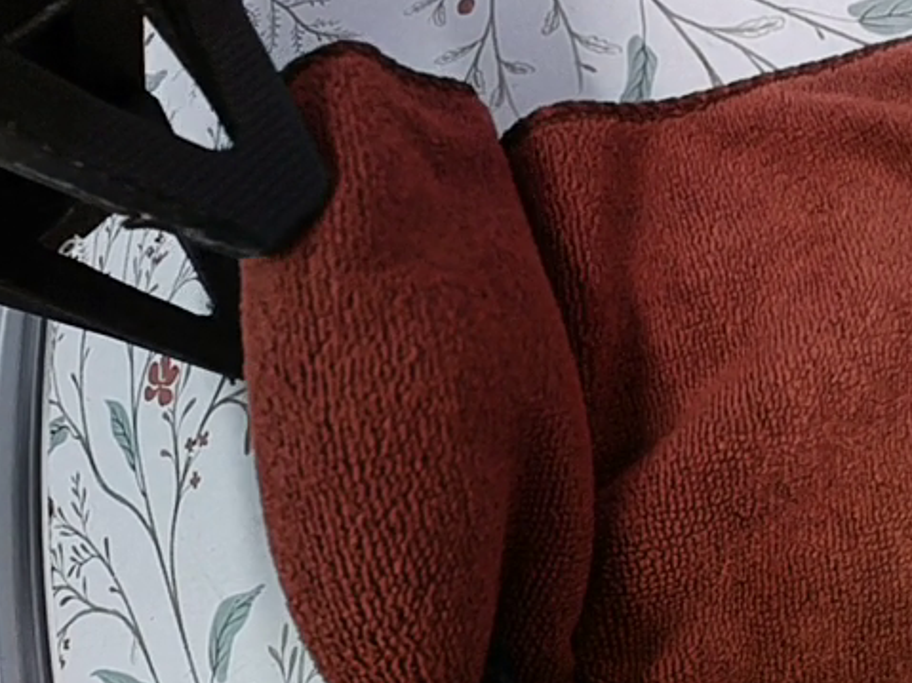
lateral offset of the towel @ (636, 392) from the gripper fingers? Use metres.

right: 0.038 metres

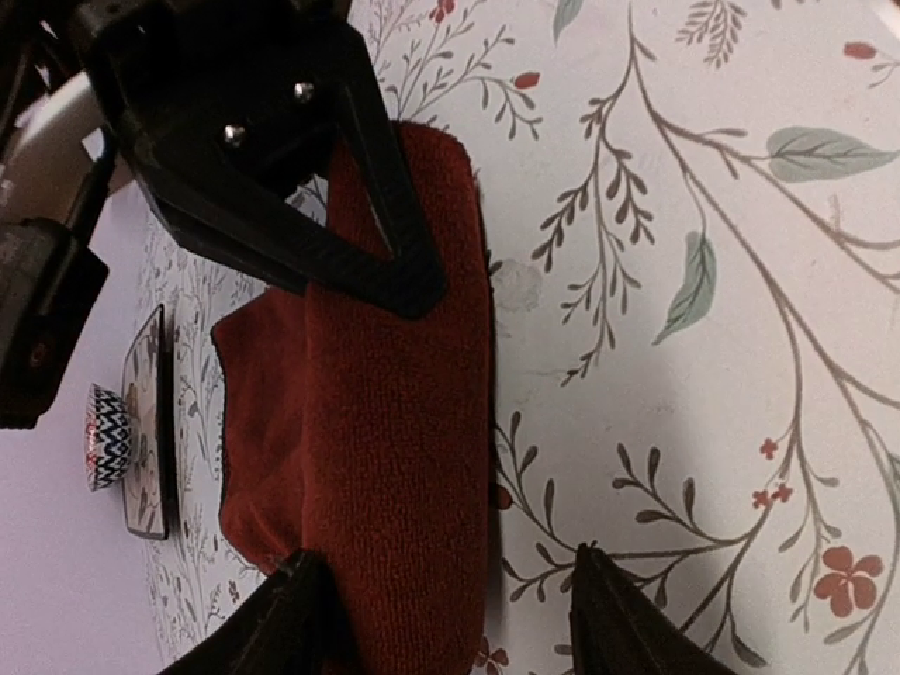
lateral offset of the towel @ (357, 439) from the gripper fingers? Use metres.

left: 0.020 metres

